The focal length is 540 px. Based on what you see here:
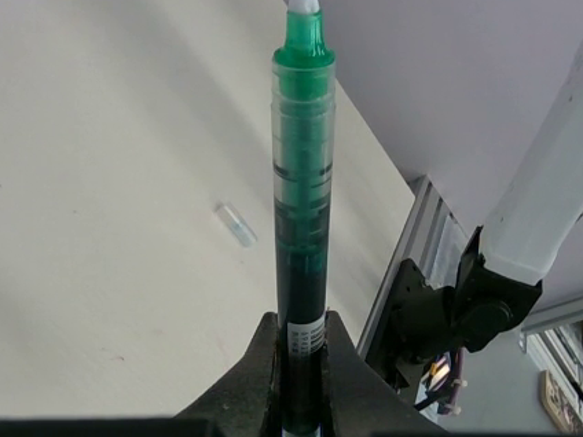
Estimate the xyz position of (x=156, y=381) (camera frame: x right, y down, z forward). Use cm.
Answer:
(-8.2, 9.9, 32.4)

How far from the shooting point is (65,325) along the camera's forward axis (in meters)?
0.297

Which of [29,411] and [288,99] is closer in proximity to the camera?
[288,99]

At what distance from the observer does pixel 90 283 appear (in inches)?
12.58

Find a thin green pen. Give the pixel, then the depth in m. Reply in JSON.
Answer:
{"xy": [301, 186], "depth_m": 0.089}

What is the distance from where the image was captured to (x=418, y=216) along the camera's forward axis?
71.4 cm

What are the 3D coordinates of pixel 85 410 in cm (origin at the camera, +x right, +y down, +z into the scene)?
(-11.0, 10.3, 28.5)

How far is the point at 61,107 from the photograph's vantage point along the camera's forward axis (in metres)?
0.357

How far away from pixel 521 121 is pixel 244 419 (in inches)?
28.28

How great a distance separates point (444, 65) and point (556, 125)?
356 mm

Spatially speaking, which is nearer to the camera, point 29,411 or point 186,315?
point 29,411

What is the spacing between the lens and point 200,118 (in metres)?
0.460

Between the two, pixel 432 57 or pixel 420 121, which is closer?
pixel 432 57

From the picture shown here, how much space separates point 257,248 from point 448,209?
45.1 cm

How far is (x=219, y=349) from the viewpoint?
0.371 m

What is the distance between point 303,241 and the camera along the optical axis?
0.095 m

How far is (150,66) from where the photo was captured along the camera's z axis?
0.441 m

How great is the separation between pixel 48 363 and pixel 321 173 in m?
0.248
